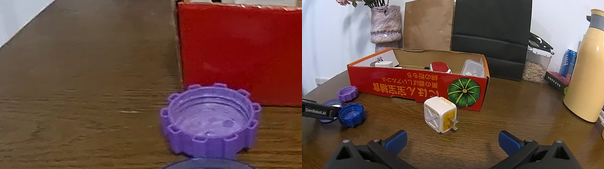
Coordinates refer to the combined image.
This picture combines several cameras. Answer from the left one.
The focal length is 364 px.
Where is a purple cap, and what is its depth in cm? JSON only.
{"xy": [208, 125], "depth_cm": 19.5}
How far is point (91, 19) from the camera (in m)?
0.376
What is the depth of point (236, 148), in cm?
18.6
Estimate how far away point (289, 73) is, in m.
0.214
